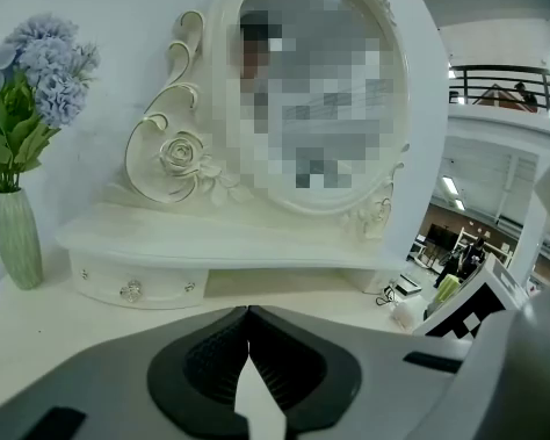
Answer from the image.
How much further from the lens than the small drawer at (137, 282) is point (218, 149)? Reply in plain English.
10.7 cm farther.

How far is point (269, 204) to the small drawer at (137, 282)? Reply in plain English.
Just about 24.8 cm.

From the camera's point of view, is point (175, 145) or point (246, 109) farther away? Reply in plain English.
It would be point (246, 109).

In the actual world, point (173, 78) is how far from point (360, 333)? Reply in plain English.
They're about 33.8 cm apart.

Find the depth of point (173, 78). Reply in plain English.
18.6 cm, roughly.

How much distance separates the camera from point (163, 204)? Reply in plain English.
Estimated at 23.8 cm.

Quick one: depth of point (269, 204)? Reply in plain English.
Approximately 32.9 cm.

